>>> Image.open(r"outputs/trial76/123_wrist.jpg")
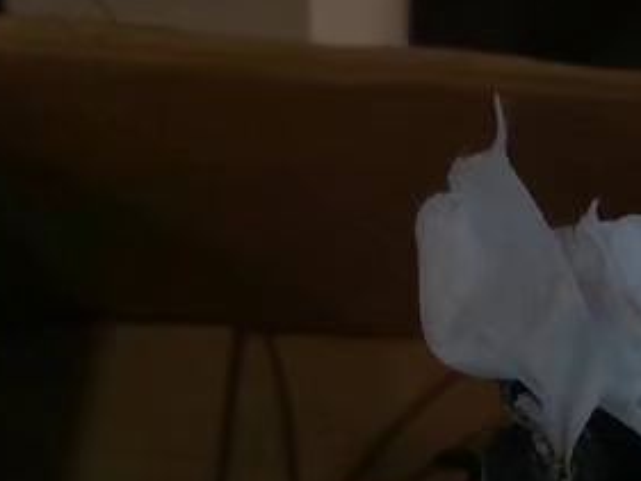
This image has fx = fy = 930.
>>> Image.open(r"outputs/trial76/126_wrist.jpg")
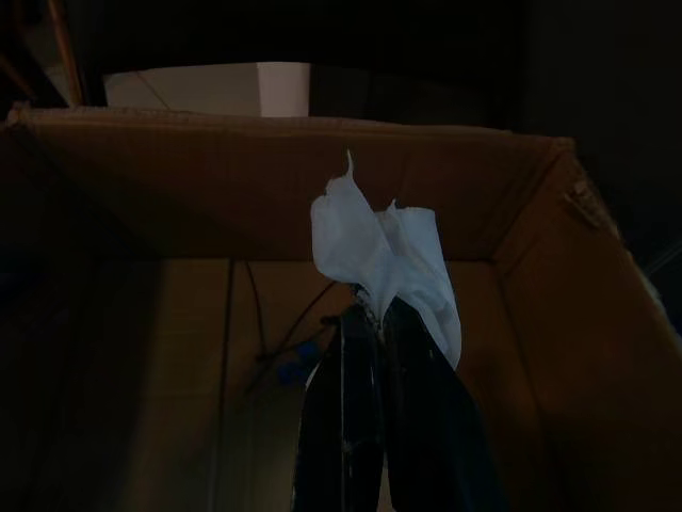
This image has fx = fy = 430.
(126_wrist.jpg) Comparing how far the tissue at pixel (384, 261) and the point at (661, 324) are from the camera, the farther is the point at (661, 324).
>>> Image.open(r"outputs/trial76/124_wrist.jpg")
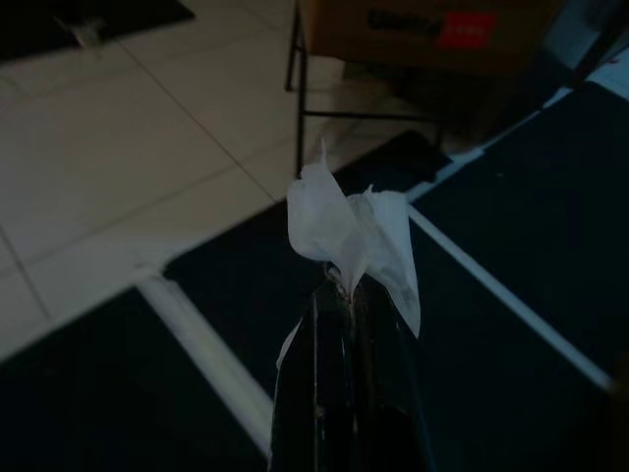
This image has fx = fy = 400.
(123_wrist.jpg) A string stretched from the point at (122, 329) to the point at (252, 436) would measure 8.3 centimetres.
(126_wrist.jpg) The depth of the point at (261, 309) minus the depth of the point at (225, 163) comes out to 8.2 centimetres.
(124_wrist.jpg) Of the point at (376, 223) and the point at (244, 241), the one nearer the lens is the point at (376, 223).
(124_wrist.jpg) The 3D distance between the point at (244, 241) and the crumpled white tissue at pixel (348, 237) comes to 82.6 centimetres.
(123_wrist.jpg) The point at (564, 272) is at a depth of 11.7 centimetres.
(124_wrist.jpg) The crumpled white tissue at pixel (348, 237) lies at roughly 10.6 centimetres from the camera.
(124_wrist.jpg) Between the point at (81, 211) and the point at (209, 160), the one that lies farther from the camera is the point at (209, 160).
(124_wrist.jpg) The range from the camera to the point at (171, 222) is 92.6 centimetres.
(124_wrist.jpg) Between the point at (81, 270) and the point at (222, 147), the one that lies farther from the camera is the point at (222, 147).
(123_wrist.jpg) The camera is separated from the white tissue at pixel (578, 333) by 11.0 centimetres.
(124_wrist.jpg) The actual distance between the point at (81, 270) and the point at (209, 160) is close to 41.4 centimetres.
